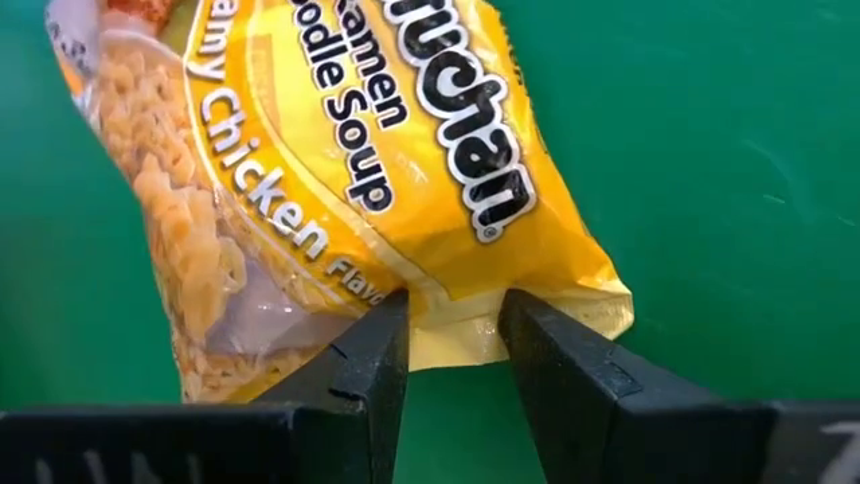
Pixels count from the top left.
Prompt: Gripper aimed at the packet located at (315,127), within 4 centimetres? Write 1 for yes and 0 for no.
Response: 0

